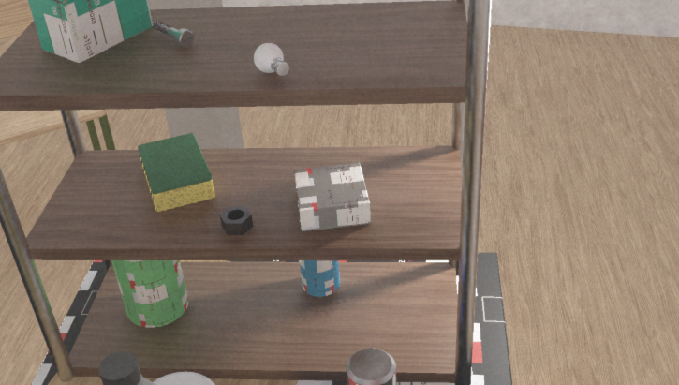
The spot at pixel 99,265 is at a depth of 1230 mm.
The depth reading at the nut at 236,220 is 915 mm.
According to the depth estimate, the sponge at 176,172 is 974 mm from the camera.
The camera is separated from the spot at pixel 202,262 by 1193 mm.
